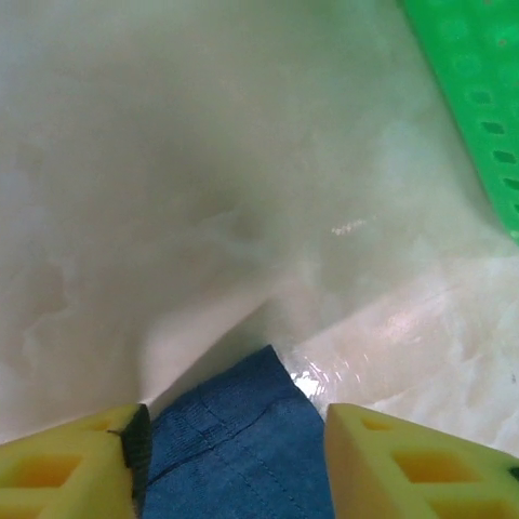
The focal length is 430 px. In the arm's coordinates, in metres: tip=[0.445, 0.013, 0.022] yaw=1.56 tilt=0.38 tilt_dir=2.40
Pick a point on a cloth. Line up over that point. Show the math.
Cloth: pixel (238, 443)
Where the gripper would land: (224, 398)
Gap right in the image ≈ 0.003 m
Gap up in the image ≈ -0.012 m
Image right, in the arm's axes = (cos(yaw), sin(yaw)) = (cos(1.56), sin(1.56)) = (0.011, 1.000)
Image up, in the arm's axes = (-sin(yaw), cos(yaw)) = (-1.000, 0.011)
Move = gap right × image right + gap up × image up = 0.003 × (0.011, 1.000) + (-0.012) × (-1.000, 0.011) = (0.012, 0.003) m
Target = tip + move = (0.445, 0.013) + (0.012, 0.003) = (0.457, 0.016) m
Distance to move = √(0.012² + 0.003²) = 0.012 m
Lined up before the move (within 0.02 m)? 0.012 < 0.02, so yes
